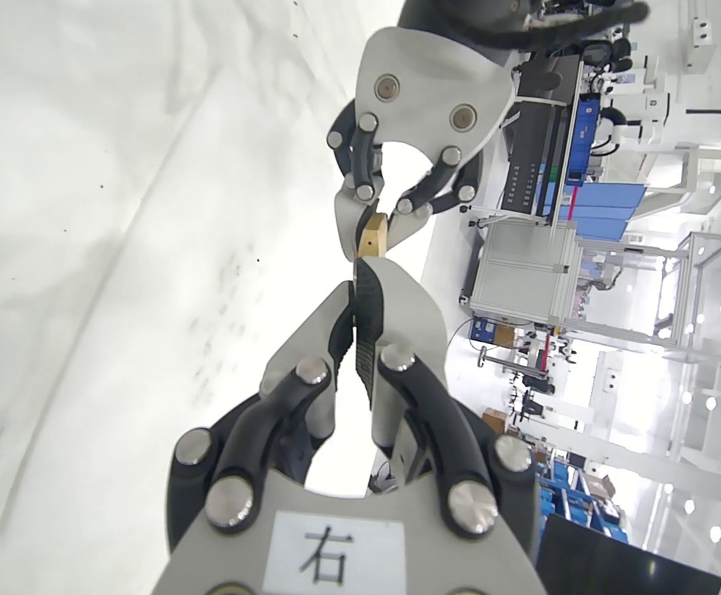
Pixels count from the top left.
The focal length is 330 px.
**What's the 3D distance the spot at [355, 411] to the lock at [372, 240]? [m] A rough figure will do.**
0.3 m

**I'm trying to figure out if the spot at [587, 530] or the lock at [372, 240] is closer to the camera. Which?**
the lock at [372, 240]

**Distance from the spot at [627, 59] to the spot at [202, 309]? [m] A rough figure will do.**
5.0 m

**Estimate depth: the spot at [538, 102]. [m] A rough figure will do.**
2.8 m

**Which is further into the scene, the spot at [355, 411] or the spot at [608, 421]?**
the spot at [608, 421]

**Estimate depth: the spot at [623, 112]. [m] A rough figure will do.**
3.3 m

